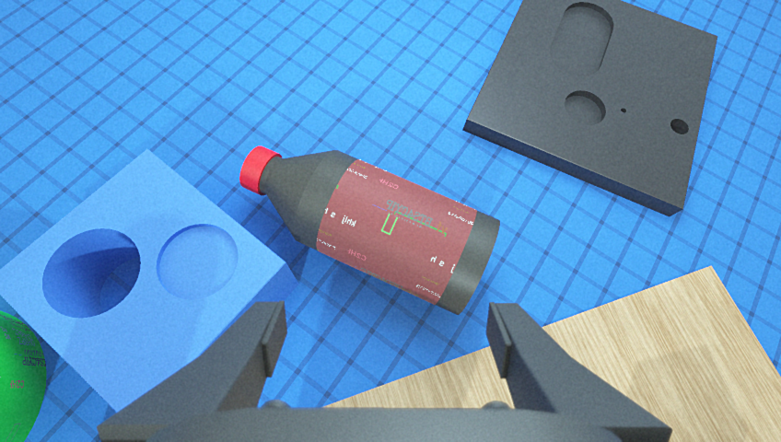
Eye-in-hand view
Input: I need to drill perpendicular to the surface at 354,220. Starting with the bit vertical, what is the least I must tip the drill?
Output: 28°
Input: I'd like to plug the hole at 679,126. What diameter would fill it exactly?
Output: 1.5cm
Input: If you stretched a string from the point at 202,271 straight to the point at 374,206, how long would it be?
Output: 10.2cm
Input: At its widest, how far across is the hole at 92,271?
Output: 4.9cm
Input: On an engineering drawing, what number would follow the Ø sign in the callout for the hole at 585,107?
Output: 3.3cm
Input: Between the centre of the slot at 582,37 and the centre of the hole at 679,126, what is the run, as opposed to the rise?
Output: 10.9cm
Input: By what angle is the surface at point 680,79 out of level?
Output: 0°
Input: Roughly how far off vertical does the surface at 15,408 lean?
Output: 5°
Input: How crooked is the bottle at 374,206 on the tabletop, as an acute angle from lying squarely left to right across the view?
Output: 24°
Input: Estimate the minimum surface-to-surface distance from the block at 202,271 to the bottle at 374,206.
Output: 1.7cm
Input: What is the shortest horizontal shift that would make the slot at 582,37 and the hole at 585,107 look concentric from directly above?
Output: 7.4cm
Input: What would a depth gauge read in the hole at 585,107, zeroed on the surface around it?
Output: 0.7cm
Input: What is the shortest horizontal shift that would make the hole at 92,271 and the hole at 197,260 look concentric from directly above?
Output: 5.4cm
